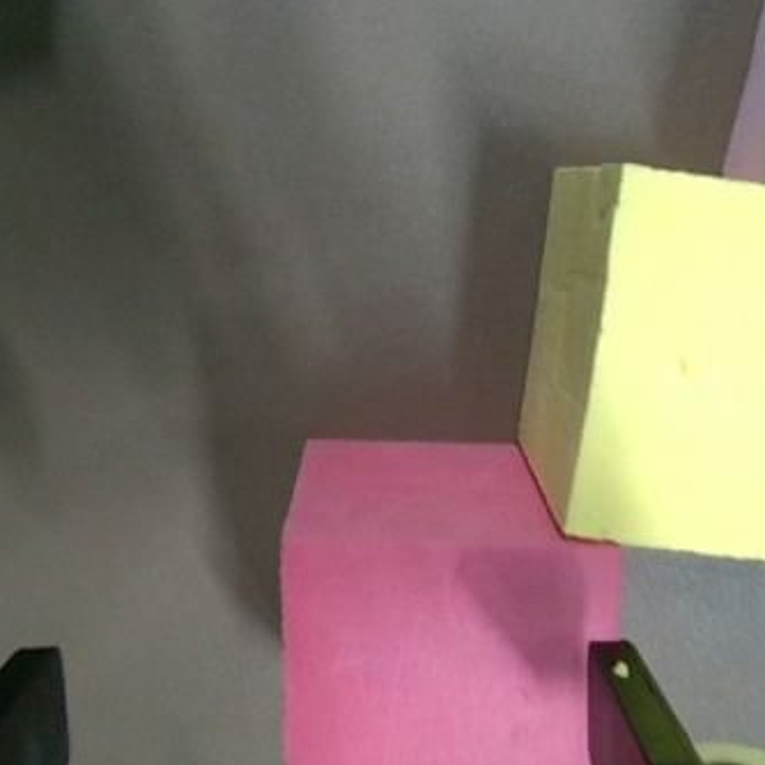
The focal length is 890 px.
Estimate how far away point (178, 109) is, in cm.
19.3
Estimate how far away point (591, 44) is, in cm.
19.1
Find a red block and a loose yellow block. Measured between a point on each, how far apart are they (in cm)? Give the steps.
Red block: at (439, 651), depth ≈ 15.3 cm
Loose yellow block: at (750, 364), depth ≈ 14.5 cm
Gap in the image plane ≈ 7.1 cm
Depth gap = 15.3 − 14.5 = 0.8 cm
Distance = √(gap in the image plane² + depth gap²) = √(7.1² + 0.8²) = 7.1 cm
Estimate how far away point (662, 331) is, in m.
0.14
